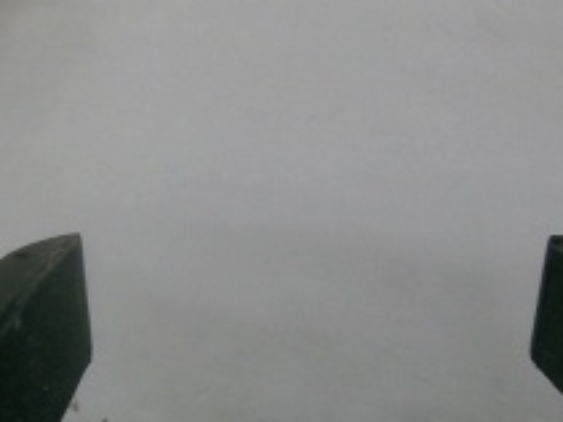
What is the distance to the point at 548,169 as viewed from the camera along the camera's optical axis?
0.553ft

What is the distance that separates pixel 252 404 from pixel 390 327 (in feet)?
0.121

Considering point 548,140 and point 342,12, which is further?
point 342,12

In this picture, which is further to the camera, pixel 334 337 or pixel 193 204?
pixel 193 204

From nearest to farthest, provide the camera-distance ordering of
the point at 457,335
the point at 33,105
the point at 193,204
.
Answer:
the point at 457,335 → the point at 193,204 → the point at 33,105

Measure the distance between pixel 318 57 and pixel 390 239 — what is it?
0.291ft

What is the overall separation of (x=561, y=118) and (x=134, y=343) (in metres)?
0.144

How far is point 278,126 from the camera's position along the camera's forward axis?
0.614 feet

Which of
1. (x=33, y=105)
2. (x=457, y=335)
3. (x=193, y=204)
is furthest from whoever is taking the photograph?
(x=33, y=105)

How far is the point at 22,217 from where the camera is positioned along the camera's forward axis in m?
0.164

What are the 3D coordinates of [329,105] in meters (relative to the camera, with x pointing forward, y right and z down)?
(0.193, 0.016, -0.034)

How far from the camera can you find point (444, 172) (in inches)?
6.66

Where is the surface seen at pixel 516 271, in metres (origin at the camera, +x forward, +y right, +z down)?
(0.144, 0.058, 0.015)

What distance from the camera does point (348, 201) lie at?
0.534ft

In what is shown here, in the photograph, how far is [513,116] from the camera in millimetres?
185

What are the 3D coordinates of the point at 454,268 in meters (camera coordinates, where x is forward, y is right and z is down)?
(0.145, 0.043, 0.014)

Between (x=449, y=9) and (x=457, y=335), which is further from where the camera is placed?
(x=449, y=9)

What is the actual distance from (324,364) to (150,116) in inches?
4.20

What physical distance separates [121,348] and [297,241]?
0.171ft

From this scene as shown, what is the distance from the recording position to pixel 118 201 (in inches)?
6.56

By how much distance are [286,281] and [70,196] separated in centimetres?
7.1

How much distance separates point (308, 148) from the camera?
0.179m

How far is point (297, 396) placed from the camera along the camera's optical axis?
12.3 cm
